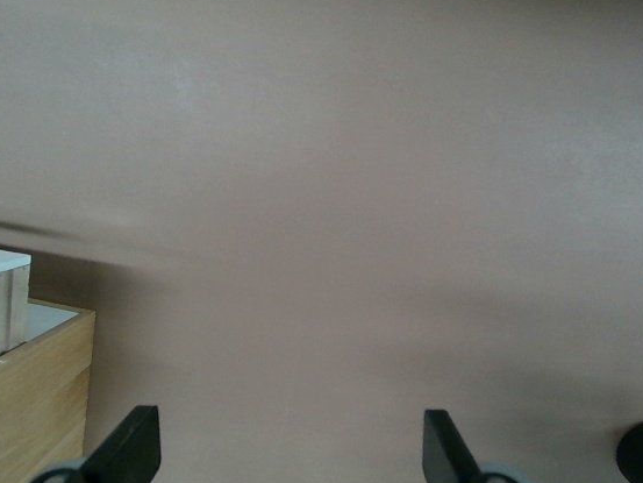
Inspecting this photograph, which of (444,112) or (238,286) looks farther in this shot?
(238,286)

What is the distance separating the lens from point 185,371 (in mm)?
586

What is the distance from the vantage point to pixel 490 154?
0.529m

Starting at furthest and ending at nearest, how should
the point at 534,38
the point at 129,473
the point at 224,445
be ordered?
the point at 224,445, the point at 534,38, the point at 129,473

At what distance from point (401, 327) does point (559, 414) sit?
0.240 m

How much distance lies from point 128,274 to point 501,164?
47.7 cm

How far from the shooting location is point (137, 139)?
21.40 inches

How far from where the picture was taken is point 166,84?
0.533 m

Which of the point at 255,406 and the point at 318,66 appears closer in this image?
the point at 318,66

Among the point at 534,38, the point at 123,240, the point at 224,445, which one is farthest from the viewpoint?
the point at 224,445

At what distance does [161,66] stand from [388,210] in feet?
1.038

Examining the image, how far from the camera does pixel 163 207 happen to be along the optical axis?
21.83 inches

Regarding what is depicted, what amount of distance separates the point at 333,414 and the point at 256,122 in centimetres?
38.3

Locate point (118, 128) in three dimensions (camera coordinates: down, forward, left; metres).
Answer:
(-0.135, 0.543, 0.244)

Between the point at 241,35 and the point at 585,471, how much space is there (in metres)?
0.705

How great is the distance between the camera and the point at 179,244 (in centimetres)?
56.1

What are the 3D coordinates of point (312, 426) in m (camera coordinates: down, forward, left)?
(0.246, 0.590, 0.012)

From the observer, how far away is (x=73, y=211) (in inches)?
22.03

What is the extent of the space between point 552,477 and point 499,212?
0.368 m

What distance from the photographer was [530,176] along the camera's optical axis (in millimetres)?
531

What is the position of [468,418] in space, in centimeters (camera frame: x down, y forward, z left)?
(23.2, 57.9, -19.2)

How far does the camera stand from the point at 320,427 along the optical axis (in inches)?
23.21
